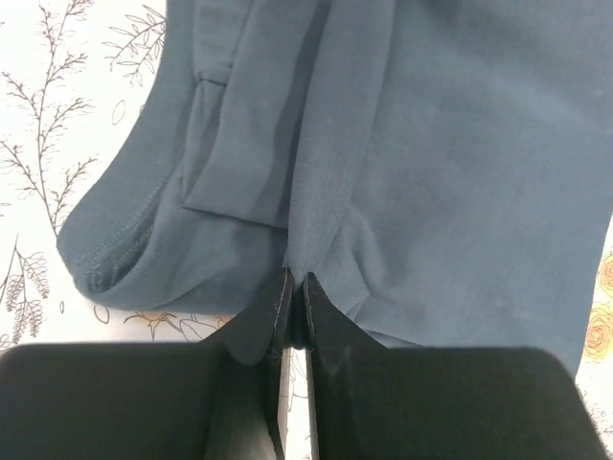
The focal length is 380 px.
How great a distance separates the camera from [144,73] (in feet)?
0.539

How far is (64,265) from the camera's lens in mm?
156

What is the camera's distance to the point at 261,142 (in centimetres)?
16.3

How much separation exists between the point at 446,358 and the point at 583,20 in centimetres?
24.1

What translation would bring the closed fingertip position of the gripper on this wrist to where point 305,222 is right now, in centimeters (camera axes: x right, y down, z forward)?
(0.4, -2.2, 0.2)

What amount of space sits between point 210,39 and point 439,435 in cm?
17.5

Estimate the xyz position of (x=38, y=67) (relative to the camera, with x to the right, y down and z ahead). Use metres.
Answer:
(-0.107, -0.068, 0.152)

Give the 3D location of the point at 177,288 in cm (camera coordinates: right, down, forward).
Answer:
(-5.2, 2.4, 16.1)

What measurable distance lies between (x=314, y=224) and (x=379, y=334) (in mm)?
68

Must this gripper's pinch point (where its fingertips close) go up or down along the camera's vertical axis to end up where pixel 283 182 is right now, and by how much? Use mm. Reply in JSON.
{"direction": "up", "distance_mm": 40}

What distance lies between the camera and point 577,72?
19.8 cm

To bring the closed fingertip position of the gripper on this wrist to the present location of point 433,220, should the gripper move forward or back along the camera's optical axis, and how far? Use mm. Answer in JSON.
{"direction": "forward", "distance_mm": 35}

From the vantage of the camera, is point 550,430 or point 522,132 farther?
point 522,132

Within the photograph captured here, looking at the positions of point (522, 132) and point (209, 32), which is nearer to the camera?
point (209, 32)

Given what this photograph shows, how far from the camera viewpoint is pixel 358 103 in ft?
0.527

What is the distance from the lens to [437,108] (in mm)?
183

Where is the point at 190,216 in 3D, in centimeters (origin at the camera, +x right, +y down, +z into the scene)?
(-4.7, -0.7, 16.1)

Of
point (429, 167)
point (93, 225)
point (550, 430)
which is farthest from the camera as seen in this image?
point (429, 167)

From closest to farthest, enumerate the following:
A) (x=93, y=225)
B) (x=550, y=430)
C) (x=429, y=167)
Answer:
(x=550, y=430) → (x=93, y=225) → (x=429, y=167)

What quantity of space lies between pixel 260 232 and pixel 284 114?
0.053m

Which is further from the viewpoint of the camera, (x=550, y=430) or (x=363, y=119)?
(x=363, y=119)

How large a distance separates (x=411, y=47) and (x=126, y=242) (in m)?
0.156

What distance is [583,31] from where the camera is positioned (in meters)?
0.193

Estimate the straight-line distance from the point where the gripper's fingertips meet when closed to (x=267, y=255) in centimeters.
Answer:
2.4

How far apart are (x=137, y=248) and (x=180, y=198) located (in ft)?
0.089

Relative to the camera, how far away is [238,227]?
0.549 ft

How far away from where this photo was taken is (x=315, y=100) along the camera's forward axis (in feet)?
0.515
